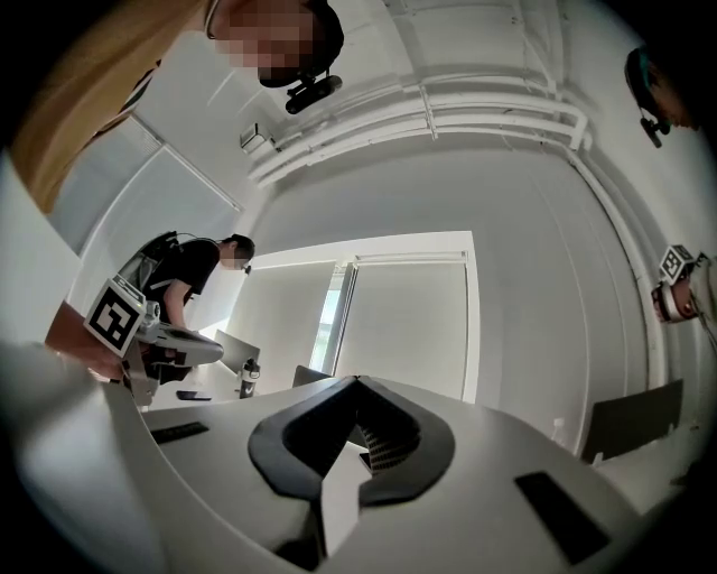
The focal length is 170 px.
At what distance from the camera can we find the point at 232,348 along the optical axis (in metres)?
1.07

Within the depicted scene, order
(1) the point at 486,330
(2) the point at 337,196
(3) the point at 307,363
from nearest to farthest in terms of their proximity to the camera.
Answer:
1. (1) the point at 486,330
2. (3) the point at 307,363
3. (2) the point at 337,196

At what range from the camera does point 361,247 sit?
3.562 ft

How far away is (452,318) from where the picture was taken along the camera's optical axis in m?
0.81

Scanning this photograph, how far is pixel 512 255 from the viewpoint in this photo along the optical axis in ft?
2.04

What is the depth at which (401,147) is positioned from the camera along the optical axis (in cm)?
138.9

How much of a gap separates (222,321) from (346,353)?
1.50m

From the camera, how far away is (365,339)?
97.0 cm

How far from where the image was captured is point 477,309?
611 mm

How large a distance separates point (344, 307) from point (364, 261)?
347 millimetres

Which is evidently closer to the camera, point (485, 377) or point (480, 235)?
point (485, 377)

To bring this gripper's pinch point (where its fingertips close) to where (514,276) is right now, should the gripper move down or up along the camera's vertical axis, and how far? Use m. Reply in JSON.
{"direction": "up", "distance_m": 0.115}

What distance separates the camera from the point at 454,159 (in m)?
1.04

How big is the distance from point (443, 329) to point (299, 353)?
0.89 meters

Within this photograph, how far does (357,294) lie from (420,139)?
67.46 inches

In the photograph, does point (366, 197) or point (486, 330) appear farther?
point (366, 197)

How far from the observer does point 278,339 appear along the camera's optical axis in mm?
1187

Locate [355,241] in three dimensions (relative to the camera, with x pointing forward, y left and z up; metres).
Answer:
(1.044, 0.009, 0.308)

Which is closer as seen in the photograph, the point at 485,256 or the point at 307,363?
the point at 485,256

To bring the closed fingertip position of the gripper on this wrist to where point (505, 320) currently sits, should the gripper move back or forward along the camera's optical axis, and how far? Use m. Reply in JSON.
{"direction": "forward", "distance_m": 0.434}

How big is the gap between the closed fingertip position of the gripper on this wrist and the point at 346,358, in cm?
93.4

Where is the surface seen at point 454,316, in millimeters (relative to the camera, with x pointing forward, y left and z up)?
(815, -511, -138)

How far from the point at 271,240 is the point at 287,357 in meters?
1.10

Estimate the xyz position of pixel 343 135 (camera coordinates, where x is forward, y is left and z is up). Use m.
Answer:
(1.341, 0.137, 1.550)

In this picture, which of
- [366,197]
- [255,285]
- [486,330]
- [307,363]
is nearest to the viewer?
[486,330]

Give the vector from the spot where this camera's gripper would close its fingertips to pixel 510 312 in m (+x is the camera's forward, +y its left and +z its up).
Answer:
(0.438, -0.625, -0.035)

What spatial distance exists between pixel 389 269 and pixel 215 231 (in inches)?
73.75
